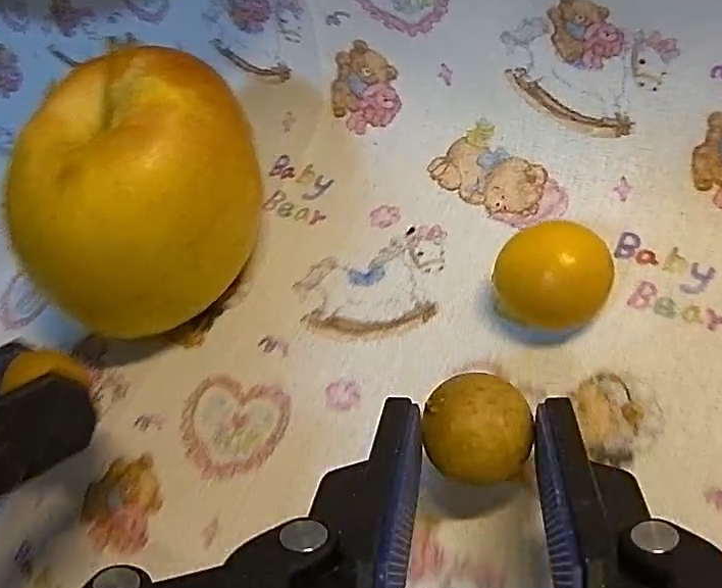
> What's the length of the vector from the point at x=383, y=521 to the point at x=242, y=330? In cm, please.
About 11.8 cm.
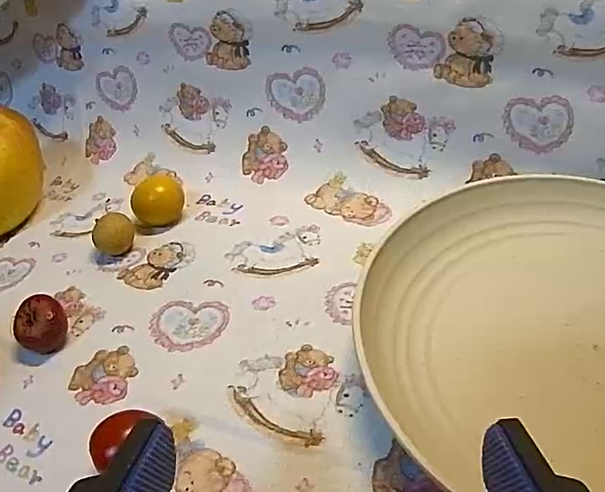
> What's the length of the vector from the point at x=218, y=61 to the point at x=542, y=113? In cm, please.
About 18.1 cm.
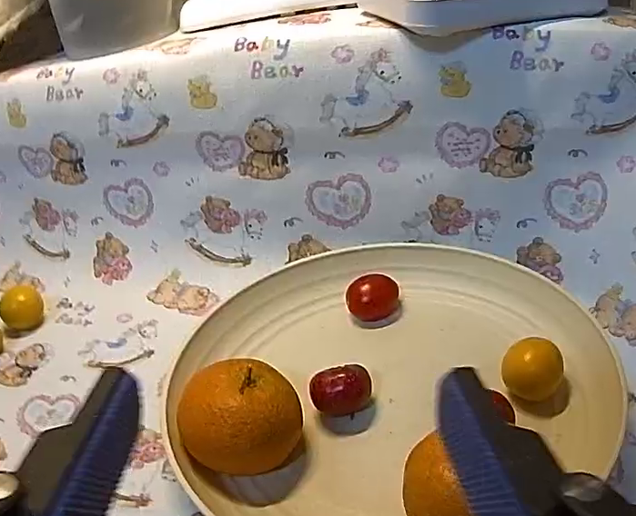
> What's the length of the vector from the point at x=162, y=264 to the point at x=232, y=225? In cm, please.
About 5.5 cm.
